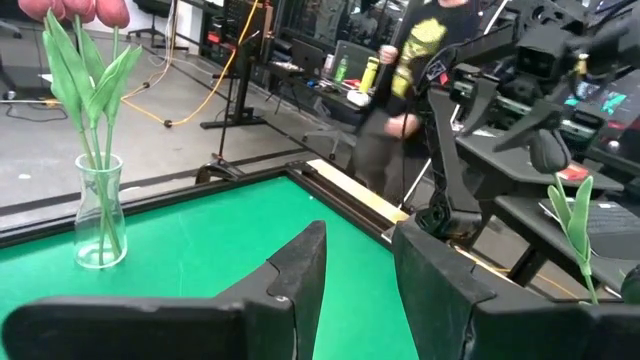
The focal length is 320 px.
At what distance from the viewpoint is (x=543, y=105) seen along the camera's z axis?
37.0 centimetres

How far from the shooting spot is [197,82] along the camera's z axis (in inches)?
163.56

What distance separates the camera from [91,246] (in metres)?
0.415

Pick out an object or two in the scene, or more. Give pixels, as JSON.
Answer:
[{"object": "person", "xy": [401, 69]}]

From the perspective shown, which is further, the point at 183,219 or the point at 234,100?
the point at 234,100

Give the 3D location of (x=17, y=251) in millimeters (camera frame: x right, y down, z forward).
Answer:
(-391, 88, 411)

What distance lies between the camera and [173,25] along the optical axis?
15.595ft

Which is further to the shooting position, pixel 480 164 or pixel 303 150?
pixel 303 150

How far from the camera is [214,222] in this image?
573 millimetres

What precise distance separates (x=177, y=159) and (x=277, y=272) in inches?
102.73

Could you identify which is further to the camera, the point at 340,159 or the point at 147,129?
the point at 340,159

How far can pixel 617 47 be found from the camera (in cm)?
35.3

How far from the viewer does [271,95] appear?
4390mm

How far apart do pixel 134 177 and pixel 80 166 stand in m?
1.958

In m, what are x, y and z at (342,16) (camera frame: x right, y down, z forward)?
(0.217, -1.876, 3.637)

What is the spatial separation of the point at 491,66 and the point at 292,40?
236.9 centimetres

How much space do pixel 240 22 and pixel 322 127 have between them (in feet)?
5.321

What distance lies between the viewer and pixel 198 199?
61.4 centimetres
